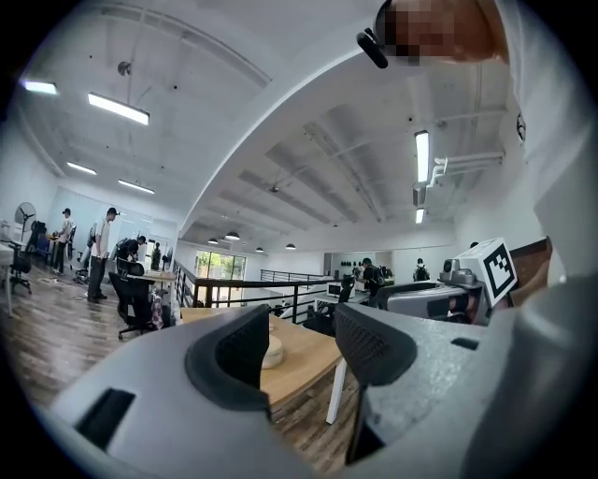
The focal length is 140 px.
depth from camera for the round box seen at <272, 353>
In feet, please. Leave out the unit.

1.7

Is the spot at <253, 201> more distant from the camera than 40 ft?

No

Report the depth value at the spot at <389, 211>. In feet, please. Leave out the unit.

15.4

